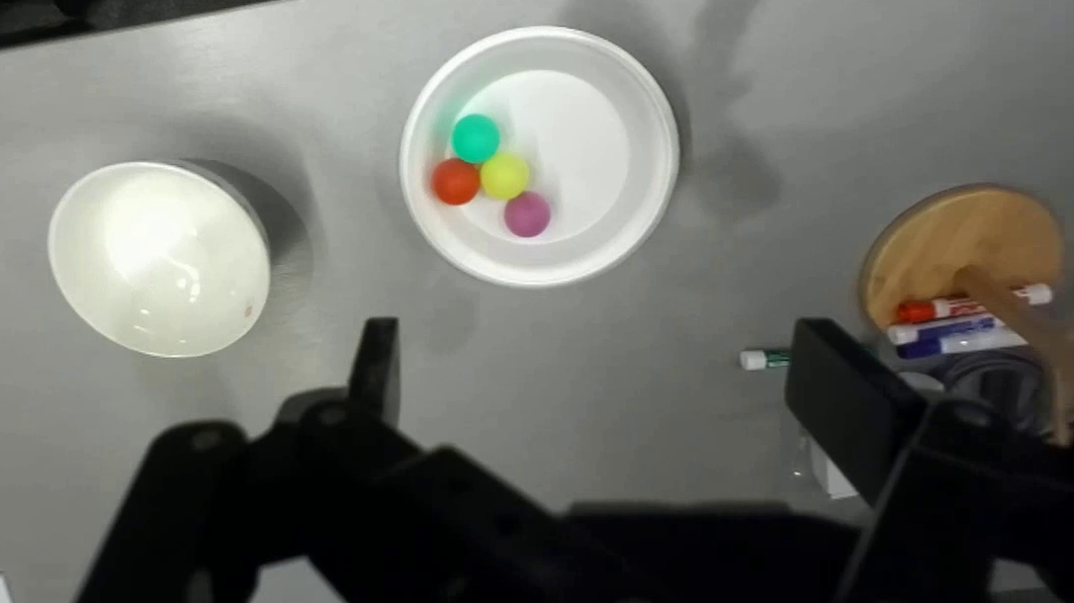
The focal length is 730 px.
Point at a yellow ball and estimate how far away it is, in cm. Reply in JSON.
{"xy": [503, 175], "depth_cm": 58.1}
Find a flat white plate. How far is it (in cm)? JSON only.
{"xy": [542, 272], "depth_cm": 63.2}
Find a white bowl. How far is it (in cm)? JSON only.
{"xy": [155, 262], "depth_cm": 64.3}
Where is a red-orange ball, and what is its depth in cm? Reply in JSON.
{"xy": [456, 181], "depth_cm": 58.1}
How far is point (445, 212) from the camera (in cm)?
61.8
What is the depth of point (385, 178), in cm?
62.2
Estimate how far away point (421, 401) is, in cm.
72.6
